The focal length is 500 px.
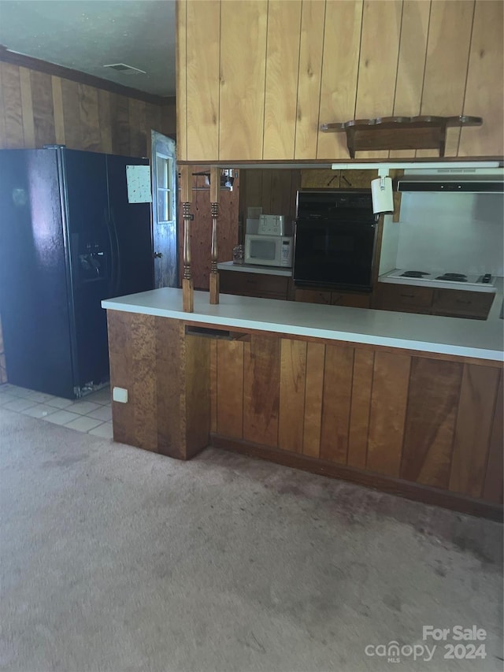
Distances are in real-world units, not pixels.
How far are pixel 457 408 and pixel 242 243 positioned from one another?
3361 millimetres

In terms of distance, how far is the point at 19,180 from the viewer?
3438 millimetres

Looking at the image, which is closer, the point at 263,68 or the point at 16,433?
the point at 263,68

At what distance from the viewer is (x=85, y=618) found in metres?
1.70

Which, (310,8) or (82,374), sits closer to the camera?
(310,8)

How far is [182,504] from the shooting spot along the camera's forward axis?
2.37 m

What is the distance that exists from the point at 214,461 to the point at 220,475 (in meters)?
0.16

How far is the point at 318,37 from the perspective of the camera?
6.61 feet

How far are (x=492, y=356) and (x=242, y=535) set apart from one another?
4.20 feet

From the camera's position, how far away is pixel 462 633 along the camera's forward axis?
1.68 meters

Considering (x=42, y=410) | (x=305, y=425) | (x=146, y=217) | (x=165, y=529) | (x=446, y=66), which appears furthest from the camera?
(x=146, y=217)

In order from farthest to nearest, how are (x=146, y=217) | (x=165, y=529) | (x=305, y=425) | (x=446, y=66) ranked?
(x=146, y=217) > (x=305, y=425) > (x=165, y=529) > (x=446, y=66)

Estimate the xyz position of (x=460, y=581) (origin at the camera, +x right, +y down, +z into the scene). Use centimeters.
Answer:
(81, 95, 192)

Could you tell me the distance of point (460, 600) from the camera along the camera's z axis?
182 centimetres

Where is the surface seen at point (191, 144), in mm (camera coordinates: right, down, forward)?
(-287, -913, 2365)

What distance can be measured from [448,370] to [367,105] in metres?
1.20

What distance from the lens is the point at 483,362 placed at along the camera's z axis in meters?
1.98

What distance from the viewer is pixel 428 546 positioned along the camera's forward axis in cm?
212

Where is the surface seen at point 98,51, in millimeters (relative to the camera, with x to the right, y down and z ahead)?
(-1056, -1960, 3418)

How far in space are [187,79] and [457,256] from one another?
2.83 m

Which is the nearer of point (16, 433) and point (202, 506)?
point (202, 506)

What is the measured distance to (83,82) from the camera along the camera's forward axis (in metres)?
4.05

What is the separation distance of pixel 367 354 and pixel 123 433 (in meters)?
1.52
